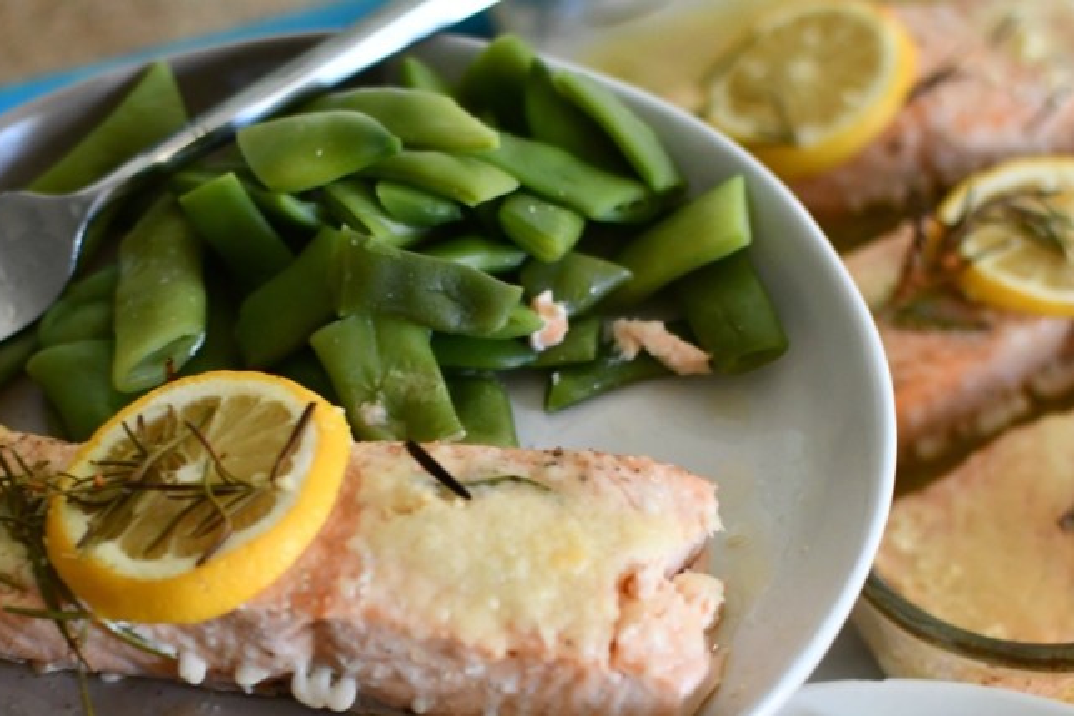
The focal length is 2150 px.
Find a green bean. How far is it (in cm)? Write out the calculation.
Position in the image: (157, 298)
Edges: (144, 390), (170, 198)
Size in the image = sqrt((170 - 144)^2 + (390 - 198)^2) = 194 px
True size: about 3.7 cm
Distance from the camera = focal length * true size / size in the image = 2150 * 3.7 / 194 = 41.0 cm
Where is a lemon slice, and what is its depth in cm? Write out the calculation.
Position in the image: (198, 497)
Edges: (62, 578), (342, 412)
Size in the image = sqrt((342 - 62)^2 + (578 - 412)^2) = 326 px
True size: about 5.6 cm
Distance from the camera = focal length * true size / size in the image = 2150 * 5.6 / 326 = 36.9 cm
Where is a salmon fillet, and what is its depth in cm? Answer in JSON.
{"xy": [355, 606], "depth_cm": 36.7}
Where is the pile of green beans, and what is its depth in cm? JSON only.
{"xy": [395, 255], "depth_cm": 40.5}
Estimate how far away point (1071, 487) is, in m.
0.479
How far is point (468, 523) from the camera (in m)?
0.375
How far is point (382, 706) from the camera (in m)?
0.382
